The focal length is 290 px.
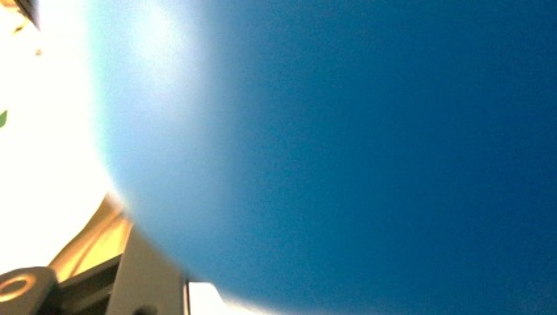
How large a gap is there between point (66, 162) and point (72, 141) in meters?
0.03

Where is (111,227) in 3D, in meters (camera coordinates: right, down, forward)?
(-0.185, 0.078, 0.316)

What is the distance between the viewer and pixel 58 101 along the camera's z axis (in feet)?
1.04

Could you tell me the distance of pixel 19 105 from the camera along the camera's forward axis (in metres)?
0.29

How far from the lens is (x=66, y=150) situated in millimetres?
296

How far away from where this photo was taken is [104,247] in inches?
11.56

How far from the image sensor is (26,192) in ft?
0.84

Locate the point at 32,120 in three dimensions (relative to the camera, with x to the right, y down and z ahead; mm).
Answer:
(-247, -38, 285)

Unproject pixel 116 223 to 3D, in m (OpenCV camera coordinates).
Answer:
(-0.183, 0.075, 0.322)

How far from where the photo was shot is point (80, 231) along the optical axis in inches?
11.67

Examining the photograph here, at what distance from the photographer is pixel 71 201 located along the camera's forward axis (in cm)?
29.9

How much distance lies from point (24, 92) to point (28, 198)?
12.5 cm

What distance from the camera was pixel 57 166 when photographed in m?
0.28

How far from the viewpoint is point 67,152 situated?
298 mm
